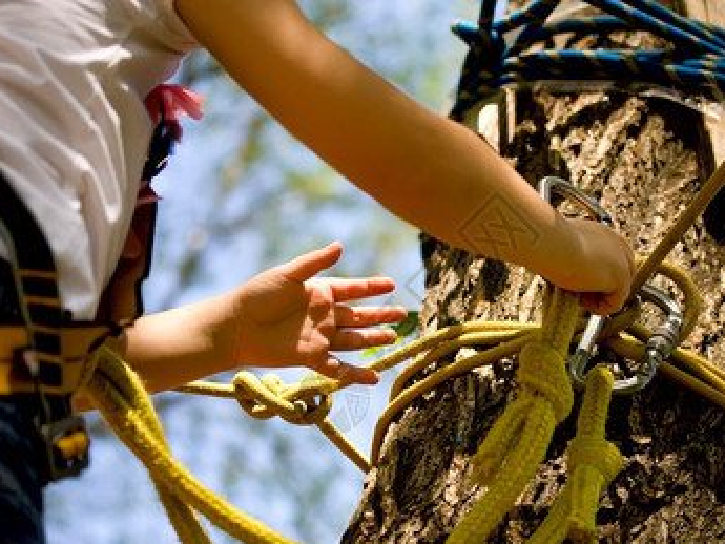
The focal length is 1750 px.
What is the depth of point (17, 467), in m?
0.98
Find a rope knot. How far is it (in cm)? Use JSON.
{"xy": [278, 400], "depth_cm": 132.7}
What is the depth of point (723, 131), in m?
1.39
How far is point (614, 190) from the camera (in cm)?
135.8
